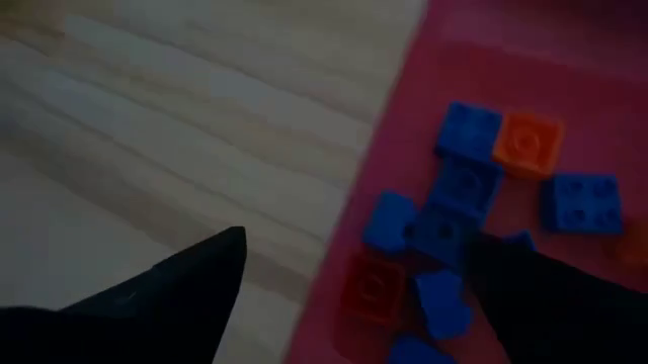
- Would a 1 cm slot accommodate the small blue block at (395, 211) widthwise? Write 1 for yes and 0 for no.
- 0
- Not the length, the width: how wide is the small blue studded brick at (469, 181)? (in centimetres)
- Looks like 3.3 cm.
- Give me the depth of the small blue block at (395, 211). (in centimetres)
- I'd say 18.7 cm.
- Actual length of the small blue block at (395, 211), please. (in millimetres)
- About 33 mm, I think.
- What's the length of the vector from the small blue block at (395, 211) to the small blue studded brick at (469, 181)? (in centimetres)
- 5.0 cm
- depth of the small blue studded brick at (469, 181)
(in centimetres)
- The small blue studded brick at (469, 181) sits about 19.6 cm away.
